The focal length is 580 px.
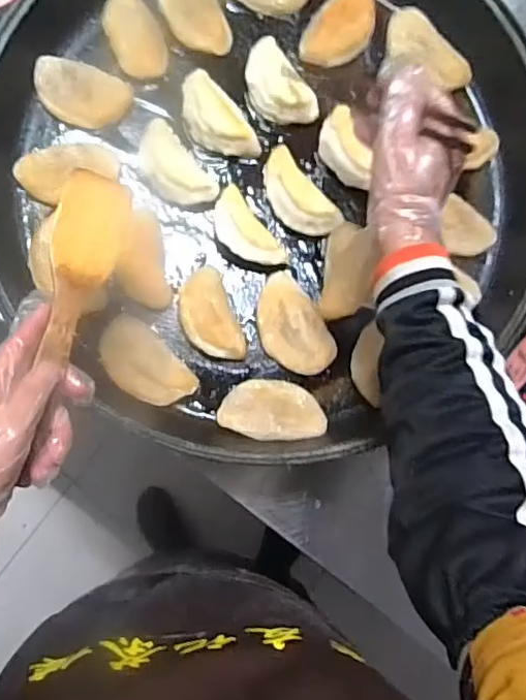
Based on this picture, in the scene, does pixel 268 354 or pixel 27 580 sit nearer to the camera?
pixel 268 354

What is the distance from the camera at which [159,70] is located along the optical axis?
59.2 cm

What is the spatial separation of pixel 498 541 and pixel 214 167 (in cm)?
43.4

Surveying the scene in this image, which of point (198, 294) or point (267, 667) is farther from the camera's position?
point (198, 294)

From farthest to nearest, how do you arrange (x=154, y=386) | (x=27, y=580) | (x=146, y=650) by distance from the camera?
(x=27, y=580)
(x=154, y=386)
(x=146, y=650)

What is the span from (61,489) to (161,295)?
906 millimetres

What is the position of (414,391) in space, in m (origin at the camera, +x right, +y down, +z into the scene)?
(0.102, 0.029, 0.409)

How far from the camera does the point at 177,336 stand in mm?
564

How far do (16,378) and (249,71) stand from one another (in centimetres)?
40.8

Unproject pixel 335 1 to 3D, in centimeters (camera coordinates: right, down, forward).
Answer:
(7.0, -35.3, 60.9)

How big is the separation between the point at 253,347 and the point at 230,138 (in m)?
0.209

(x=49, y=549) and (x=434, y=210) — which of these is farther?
(x=49, y=549)

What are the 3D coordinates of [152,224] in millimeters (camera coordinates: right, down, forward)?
(-107, -120, 554)

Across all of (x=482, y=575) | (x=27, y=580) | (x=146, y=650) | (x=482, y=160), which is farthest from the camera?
(x=27, y=580)

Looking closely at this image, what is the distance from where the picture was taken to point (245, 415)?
21.71 inches

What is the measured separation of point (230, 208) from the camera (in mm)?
583

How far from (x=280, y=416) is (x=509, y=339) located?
21.9 cm

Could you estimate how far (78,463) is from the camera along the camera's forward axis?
1.304 m

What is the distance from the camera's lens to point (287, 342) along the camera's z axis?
0.572 metres

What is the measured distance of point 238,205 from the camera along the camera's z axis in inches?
23.02

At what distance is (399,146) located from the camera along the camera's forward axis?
1.430 ft

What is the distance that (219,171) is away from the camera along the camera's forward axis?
594mm

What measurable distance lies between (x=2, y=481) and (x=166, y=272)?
0.284 meters
